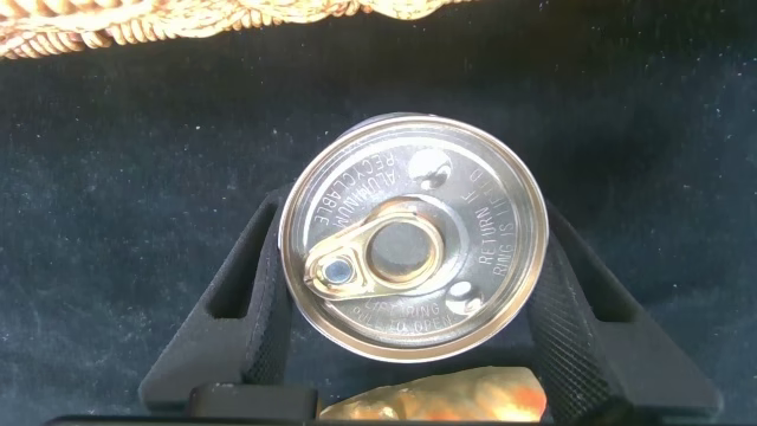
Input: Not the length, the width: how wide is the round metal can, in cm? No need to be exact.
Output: approximately 7 cm
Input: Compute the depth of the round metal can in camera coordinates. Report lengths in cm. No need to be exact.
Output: approximately 10 cm
